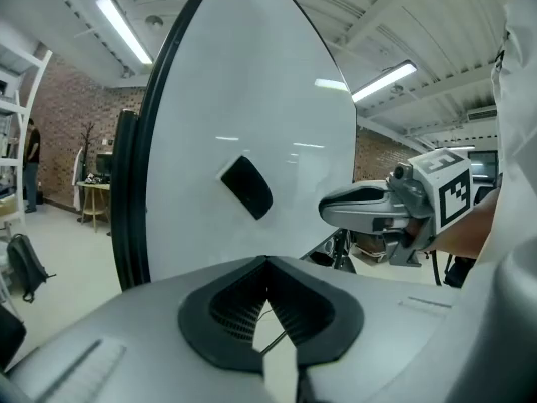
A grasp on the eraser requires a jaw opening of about 6.9 centimetres.
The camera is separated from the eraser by 28.1 centimetres.
